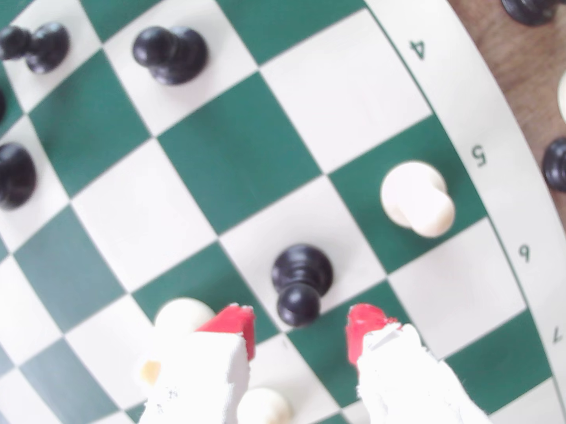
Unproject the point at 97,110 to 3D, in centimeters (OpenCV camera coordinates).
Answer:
(-6.0, -3.3, 14.2)

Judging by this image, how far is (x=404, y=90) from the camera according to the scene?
134 mm

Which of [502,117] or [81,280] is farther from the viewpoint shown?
[81,280]

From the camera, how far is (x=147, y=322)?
15.6 centimetres

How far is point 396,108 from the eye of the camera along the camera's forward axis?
136mm

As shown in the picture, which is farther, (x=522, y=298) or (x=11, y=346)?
(x=11, y=346)

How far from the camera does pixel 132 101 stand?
0.461ft

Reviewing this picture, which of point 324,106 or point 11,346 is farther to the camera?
point 11,346

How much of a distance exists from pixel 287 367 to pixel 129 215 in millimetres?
72

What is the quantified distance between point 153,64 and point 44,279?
0.09 meters

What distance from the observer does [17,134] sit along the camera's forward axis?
0.14 metres

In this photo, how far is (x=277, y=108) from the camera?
0.14m

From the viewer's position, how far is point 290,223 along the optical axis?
14.5cm

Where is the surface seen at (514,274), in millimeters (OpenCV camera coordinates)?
(76, 20, 143)

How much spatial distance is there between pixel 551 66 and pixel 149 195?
0.445 feet

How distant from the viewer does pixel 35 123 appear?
14.4 centimetres

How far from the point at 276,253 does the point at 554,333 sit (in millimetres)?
105

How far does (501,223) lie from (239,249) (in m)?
0.08

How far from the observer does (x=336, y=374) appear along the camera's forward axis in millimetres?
155

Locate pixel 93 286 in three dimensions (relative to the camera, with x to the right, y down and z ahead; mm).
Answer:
(-66, 26, 155)

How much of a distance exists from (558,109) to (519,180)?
0.03m
